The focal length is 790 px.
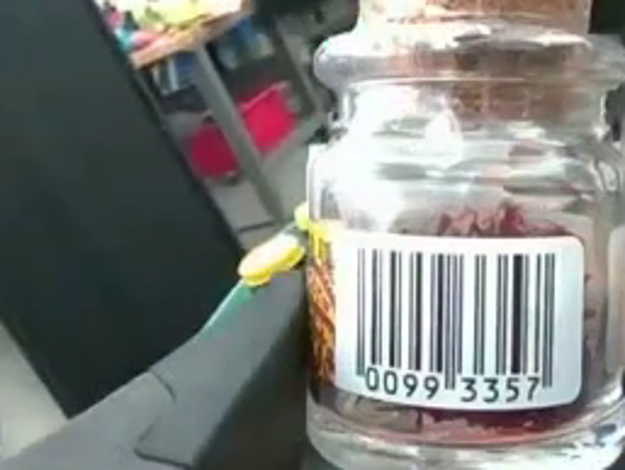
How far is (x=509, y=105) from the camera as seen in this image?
82 millimetres

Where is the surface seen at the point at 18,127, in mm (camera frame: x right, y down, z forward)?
(-603, -225, 1680)

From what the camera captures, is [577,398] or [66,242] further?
[66,242]

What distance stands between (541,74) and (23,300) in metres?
1.730

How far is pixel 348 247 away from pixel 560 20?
34 millimetres

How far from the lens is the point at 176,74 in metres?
3.277

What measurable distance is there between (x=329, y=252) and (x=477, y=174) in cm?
1.9

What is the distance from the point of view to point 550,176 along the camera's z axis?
81 millimetres

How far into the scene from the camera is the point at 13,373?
142.82 inches

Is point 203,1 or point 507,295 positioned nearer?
point 507,295

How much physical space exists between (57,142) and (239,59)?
6.470ft

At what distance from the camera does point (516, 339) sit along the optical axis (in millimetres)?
80

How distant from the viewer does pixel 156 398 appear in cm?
7.2

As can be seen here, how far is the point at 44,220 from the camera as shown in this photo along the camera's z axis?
67.48 inches

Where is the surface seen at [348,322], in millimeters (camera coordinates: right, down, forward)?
(4, 9, 86)

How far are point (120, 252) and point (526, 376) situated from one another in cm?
178.5

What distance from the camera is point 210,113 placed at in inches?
125.02

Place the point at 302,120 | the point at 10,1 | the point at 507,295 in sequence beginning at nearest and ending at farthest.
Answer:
the point at 507,295 < the point at 10,1 < the point at 302,120

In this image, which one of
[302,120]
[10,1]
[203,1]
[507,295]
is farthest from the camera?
[302,120]

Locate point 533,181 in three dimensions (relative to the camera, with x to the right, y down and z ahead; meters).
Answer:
(0.023, -0.006, 0.080)

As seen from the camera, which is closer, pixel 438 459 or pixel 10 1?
pixel 438 459

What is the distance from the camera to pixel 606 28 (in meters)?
0.108
